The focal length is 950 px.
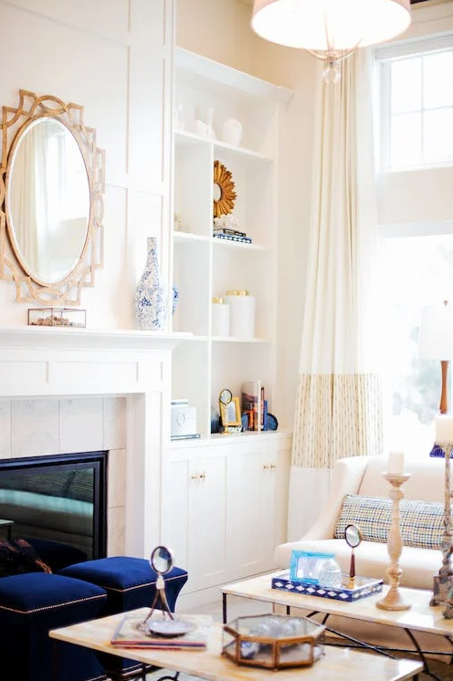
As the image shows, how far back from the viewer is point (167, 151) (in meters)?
4.74

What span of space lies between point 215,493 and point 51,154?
2.06 meters

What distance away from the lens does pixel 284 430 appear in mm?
5746

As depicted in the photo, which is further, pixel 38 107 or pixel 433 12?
pixel 433 12

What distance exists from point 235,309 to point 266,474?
986 mm

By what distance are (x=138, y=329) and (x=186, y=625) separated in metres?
1.80

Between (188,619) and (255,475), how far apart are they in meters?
2.39

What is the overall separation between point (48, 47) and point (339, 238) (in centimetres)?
209

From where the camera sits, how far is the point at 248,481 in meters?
5.41

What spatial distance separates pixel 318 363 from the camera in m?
5.55

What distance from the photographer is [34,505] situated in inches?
164

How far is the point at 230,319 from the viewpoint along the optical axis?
567cm

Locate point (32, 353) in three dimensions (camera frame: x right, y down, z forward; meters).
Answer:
(-0.80, 0.05, 3.94)

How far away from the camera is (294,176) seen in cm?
586

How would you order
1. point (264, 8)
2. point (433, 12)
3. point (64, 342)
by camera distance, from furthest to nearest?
1. point (433, 12)
2. point (64, 342)
3. point (264, 8)

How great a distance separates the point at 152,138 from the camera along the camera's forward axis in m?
4.66

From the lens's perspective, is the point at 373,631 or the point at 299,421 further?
the point at 299,421

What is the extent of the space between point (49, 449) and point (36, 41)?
5.79 feet

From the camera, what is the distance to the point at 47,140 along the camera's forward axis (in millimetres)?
4125

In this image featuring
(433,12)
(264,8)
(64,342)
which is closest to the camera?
(264,8)

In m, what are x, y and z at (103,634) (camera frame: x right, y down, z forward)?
(-0.38, 0.92, 2.96)

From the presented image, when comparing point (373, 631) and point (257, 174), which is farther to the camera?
point (257, 174)

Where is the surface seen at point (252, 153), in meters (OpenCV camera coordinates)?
(0.16, -1.11, 5.68)
